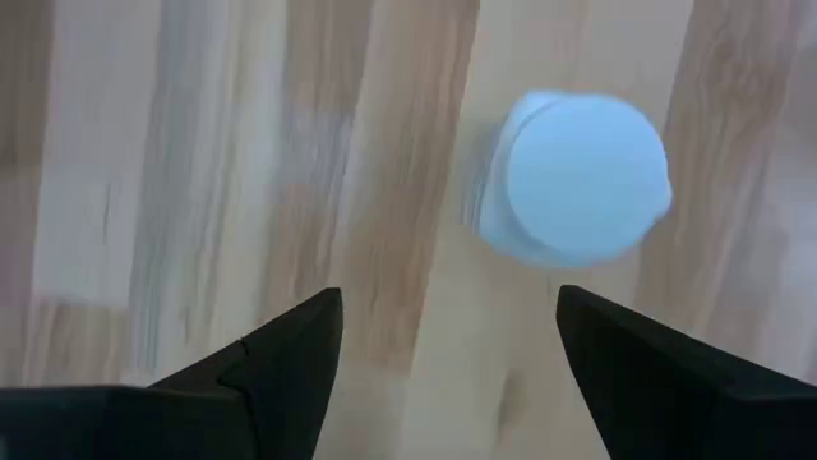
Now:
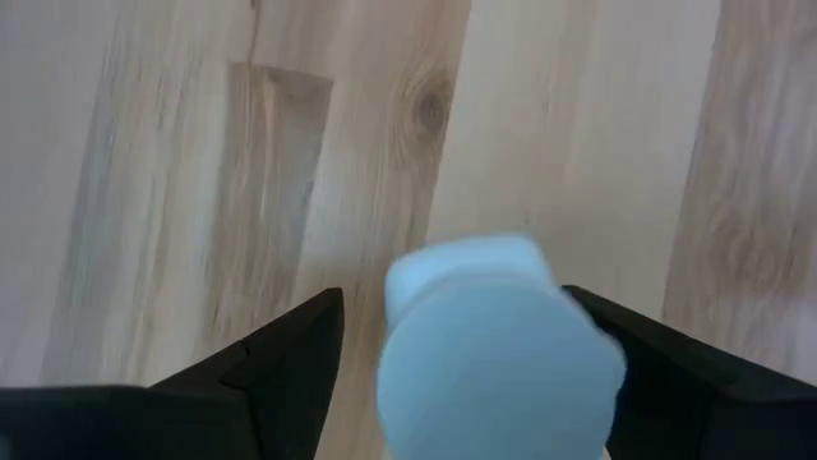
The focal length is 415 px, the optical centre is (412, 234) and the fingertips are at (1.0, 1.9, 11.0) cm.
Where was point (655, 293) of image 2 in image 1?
[660, 115]
